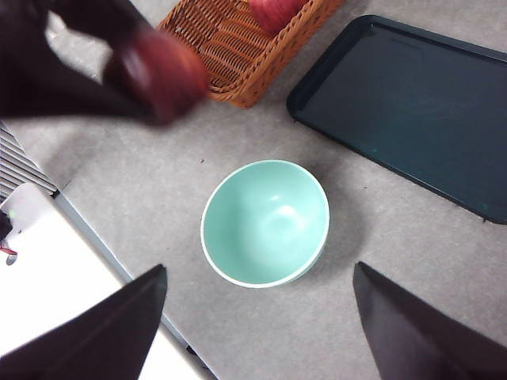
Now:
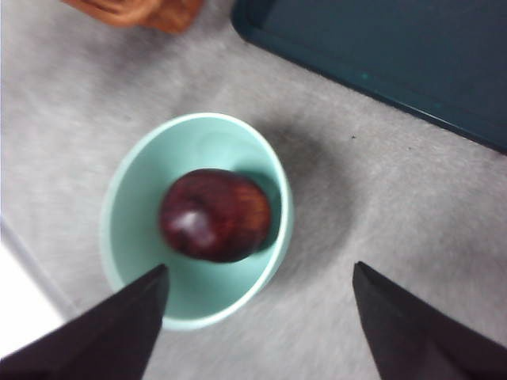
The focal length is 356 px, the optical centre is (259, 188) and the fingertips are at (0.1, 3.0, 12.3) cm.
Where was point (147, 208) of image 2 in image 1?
[223, 220]
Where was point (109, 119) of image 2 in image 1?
[188, 160]
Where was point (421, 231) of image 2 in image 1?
[406, 249]
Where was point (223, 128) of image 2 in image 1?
[285, 170]
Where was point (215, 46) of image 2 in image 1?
[272, 120]
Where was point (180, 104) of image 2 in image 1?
[244, 155]
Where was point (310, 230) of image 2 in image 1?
[334, 244]
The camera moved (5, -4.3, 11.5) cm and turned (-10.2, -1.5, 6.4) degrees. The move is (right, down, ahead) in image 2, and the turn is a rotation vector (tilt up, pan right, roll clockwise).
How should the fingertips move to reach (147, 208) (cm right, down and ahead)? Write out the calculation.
Match in image 1: (223, 220)
Lens distortion: small
Without the rotation = (223, 220) rotated by (10.2, 1.5, -6.4) degrees = (233, 160)
Disparity in x = 233 − 147 = 86 px
Pixels from centre = 233 − 259 = -26 px
Depth = (focal length × move right − pixels from centre × move ahead) ÷ disparity = (356 × 5 − (-26) × 11.5) ÷ 86 = (1780 − (-299)) ÷ 86 = 2079 ÷ 86 = 24.2 cm
Right of the camera = (x − centre x) × depth ÷ focal length = (147 − 259) × 24.2 ÷ 356 = -7.6 cm
Down from the camera = (y − centre y) × depth ÷ focal length = (208 − 188) × 24.2 ÷ 356 = 1.4 cm
From the fingertips = (right, down, depth) − fingertips = (-7.6, 1.4, 24.2) − (0.1, 3.0, 12.3) = (-7.7, -1.6, 11.9) cm
Between the fingers? no
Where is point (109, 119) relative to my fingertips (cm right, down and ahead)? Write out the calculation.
Match in image 1: (188, 160)
Lens distortion: small
Without the rotation = (188, 160) rotated by (10.2, 1.5, -6.4) degrees = (189, 103)
Disparity in x = 189 − 109 = 80 px
Pixels from centre = 189 − 259 = -70 px
Depth = (focal length × move right − pixels from centre × move ahead) ÷ disparity = (356 × 5 − (-70) × 11.5) ÷ 80 = (1780 − (-805)) ÷ 80 = 2585 ÷ 80 = 32.3 cm
Right of the camera = (x − centre x) × depth ÷ focal length = (109 − 259) × 32.3 ÷ 356 = -13.6 cm
Down from the camera = (y − centre y) × depth ÷ focal length = (119 − 188) × 32.3 ÷ 356 = -6.3 cm
From the fingertips = (right, down, depth) − fingertips = (-13.6, -6.3, 32.3) − (0.1, 3.0, 12.3) = (-13.7, -9.3, 20.0) cm
Between the fingers? no
